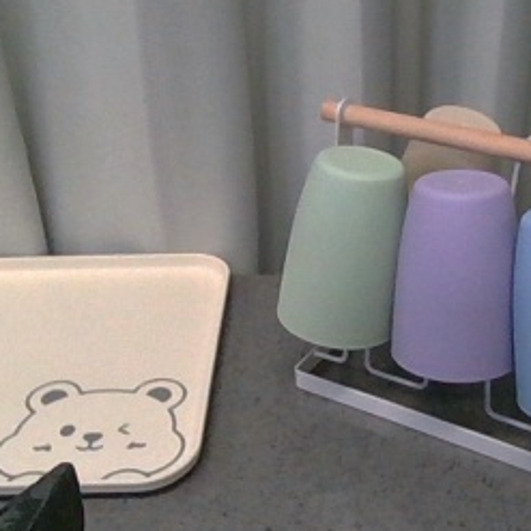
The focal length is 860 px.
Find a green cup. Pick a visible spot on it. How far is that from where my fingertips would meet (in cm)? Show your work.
Where the fingertips would meet: at (414, 486), depth ≈ 10.0 cm
Green cup: at (349, 220), depth ≈ 48.5 cm
Forward = object depth - fingertip depth = 48.5 - 10.0 = 38.5 cm
Right of the fingertips ≈ -0.6 cm
Down from the fingertips ≈ -6.4 cm
Straight-line distance = √(forward² + right² + down²) = √(38.5² + (-0.6)² + (-6.4)²) = 39.0 cm
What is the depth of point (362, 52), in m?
0.627
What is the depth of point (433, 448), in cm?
52.5
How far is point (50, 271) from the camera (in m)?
0.718
